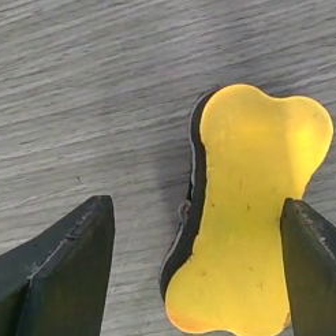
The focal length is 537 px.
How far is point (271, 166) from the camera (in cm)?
13.2
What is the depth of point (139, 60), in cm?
17.2
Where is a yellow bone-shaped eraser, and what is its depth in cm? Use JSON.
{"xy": [248, 210], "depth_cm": 13.2}
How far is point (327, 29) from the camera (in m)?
0.16
